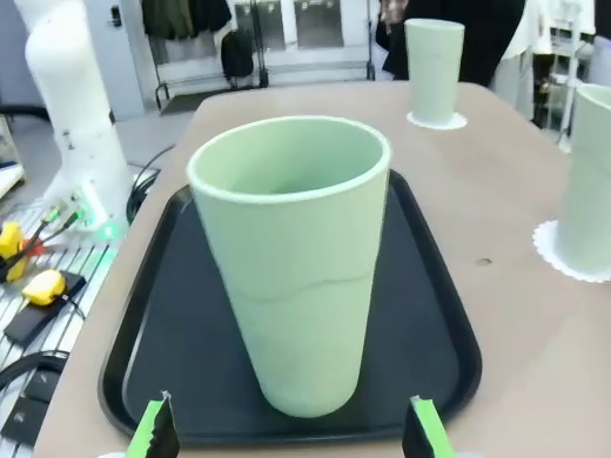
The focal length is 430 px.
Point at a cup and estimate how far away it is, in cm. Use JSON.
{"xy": [316, 223], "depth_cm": 15.1}
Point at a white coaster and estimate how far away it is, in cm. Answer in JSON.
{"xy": [543, 236], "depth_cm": 36.4}
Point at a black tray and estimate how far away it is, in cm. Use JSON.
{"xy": [178, 342], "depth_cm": 31.8}
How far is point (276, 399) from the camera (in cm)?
25.4
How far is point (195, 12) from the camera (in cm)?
312.0
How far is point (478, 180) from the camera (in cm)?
45.5
